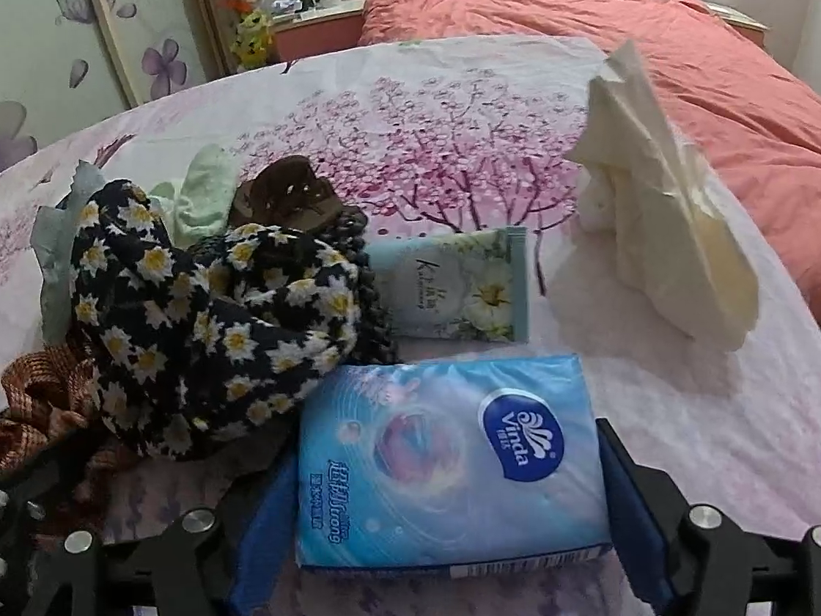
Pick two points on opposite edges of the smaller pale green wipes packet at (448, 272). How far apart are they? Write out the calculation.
Real size ≈ 3.4 cm
Edge pixels: (448, 234), (448, 339)
Size in the image = 339 - 234 = 105 px
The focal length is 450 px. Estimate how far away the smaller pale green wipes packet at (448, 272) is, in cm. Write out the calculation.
Depth = focal length · real size / size in the image = 450 · 3.4 / 105 = 14.6 cm
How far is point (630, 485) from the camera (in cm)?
8.4
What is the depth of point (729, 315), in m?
0.123
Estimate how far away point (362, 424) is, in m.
0.100
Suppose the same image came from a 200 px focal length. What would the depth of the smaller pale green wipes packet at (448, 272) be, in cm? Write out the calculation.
Depth = focal length · real size / size in the image = 200 · 3.4 / 105 = 6.5 cm
